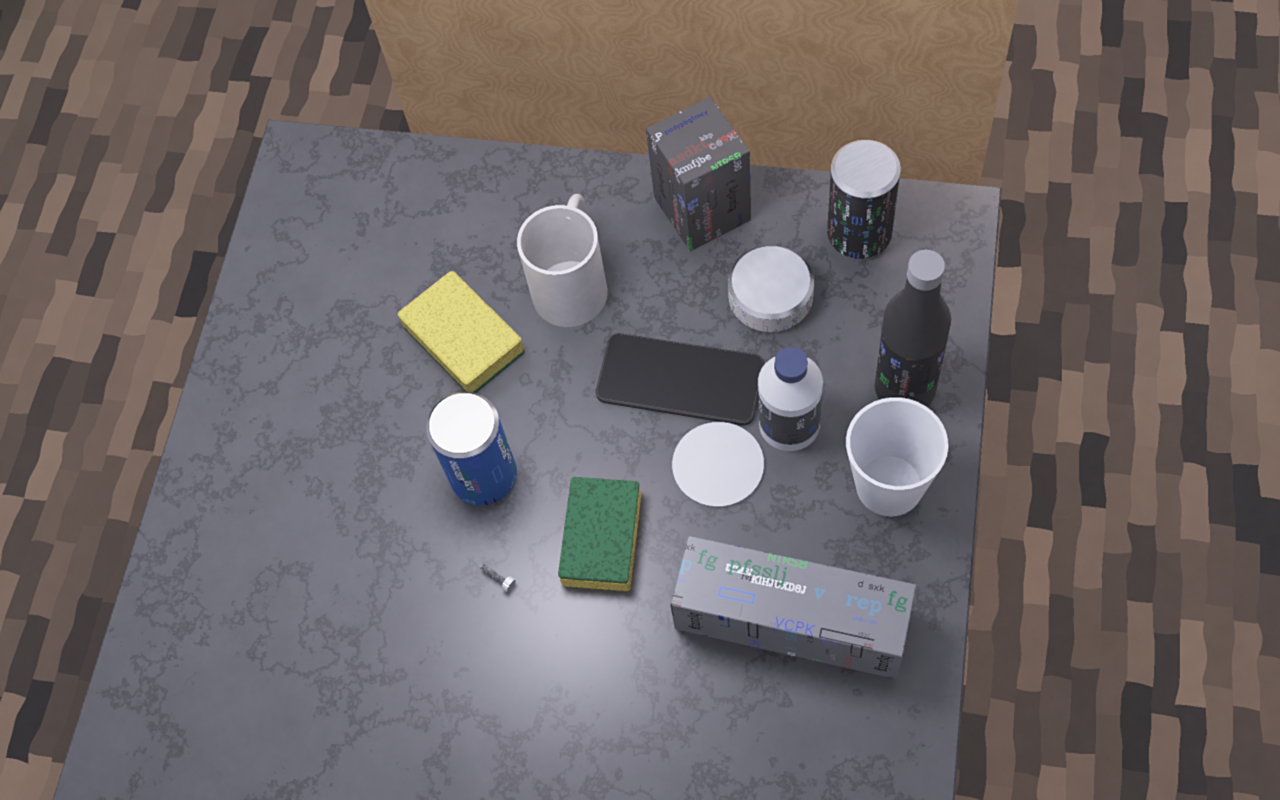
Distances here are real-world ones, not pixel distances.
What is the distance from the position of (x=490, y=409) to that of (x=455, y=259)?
0.890 feet

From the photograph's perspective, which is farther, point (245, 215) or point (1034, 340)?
point (1034, 340)

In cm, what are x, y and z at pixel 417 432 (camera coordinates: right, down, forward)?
(-21.9, 3.2, 154.7)

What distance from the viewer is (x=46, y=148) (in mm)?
2848

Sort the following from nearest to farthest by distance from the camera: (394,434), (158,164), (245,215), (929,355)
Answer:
(929,355)
(394,434)
(245,215)
(158,164)

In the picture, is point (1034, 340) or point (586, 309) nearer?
point (586, 309)

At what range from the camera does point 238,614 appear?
4.850 feet

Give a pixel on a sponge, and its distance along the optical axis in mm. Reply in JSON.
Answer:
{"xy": [461, 333], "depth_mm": 1557}

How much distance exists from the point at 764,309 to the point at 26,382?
62.81 inches

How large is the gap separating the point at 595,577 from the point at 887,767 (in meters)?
0.309

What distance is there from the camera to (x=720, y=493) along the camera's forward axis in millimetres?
1490

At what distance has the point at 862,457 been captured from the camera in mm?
1471

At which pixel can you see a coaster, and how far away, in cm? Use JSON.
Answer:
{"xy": [718, 464], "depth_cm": 150.3}

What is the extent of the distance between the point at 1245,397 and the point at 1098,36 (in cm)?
72.9

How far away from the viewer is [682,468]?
4.936 feet

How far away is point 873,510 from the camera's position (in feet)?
4.823

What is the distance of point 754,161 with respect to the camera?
7.249 feet

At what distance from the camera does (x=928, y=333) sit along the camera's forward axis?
1.381 meters

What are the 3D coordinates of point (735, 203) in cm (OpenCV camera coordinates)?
(9.6, -19.8, 157.9)
